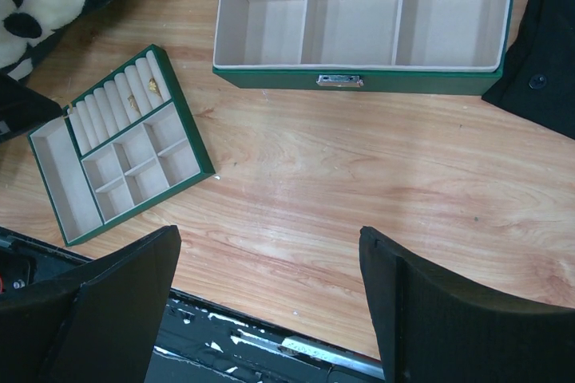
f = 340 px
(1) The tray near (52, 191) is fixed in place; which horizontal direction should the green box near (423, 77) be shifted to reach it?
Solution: Left
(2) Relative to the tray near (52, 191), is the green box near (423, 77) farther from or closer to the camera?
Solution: Closer
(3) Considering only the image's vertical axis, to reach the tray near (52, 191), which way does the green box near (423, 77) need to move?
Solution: Down
